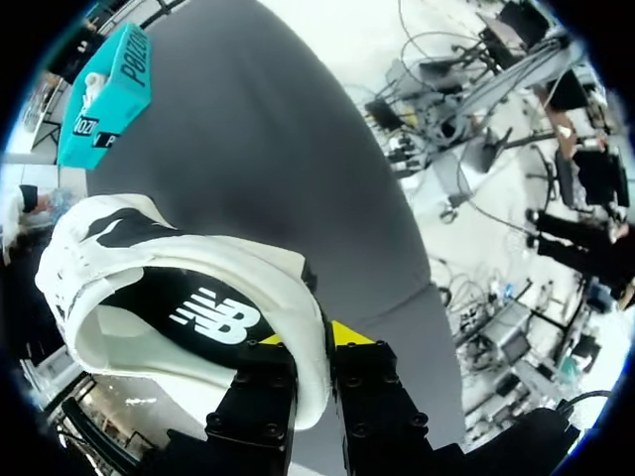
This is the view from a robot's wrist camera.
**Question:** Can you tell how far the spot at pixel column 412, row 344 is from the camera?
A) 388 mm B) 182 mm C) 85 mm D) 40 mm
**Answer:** A

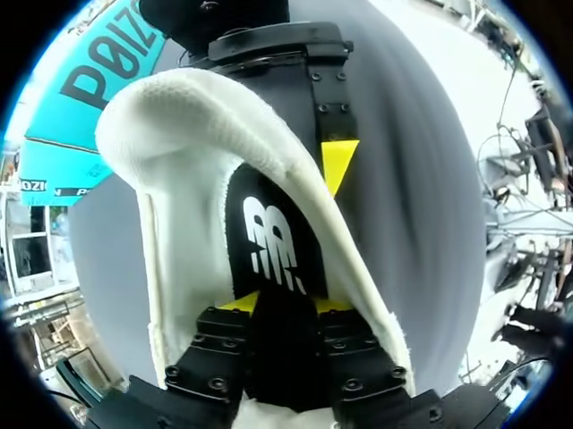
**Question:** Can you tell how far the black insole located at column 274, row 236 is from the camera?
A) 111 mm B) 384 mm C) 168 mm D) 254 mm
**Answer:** A

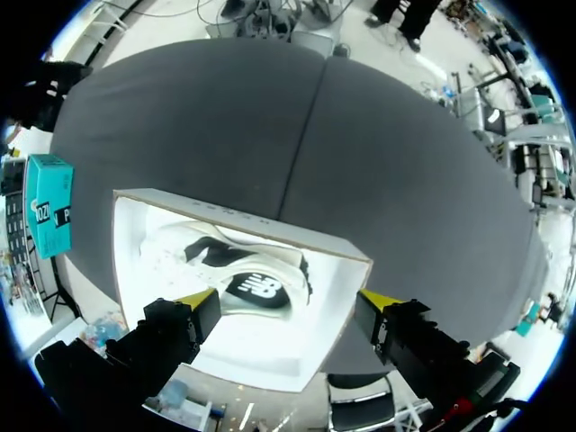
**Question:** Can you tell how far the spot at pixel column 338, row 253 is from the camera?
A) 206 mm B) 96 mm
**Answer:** A

